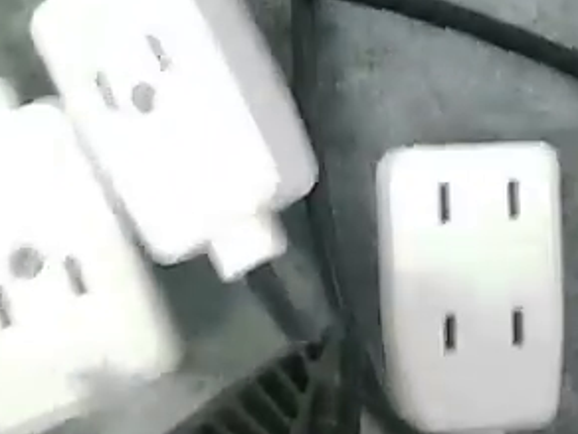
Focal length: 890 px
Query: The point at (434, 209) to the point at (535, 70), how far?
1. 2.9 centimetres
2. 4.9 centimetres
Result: 2
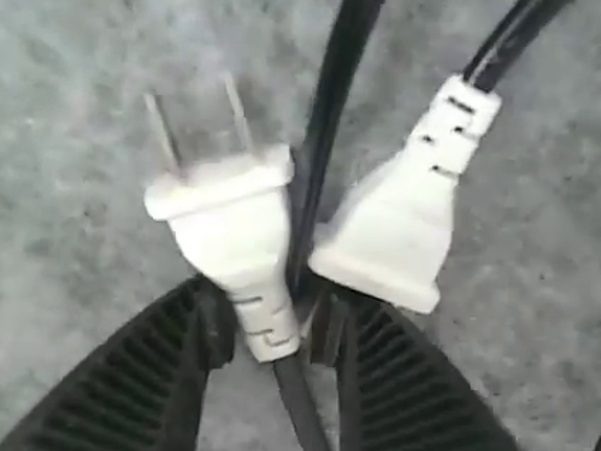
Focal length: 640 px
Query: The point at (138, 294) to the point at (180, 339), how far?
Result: 1.9 centimetres.
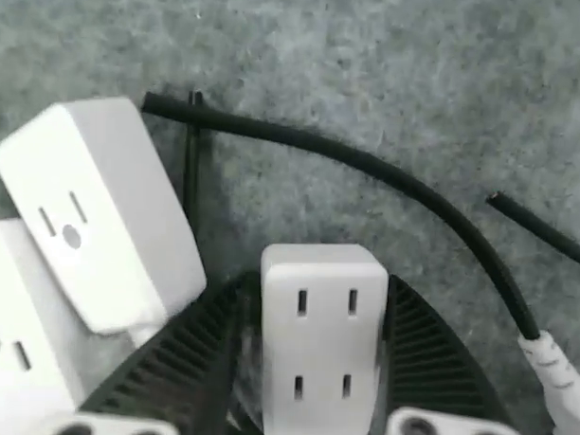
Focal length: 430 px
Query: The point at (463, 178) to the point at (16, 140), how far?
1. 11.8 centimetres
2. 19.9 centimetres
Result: 1
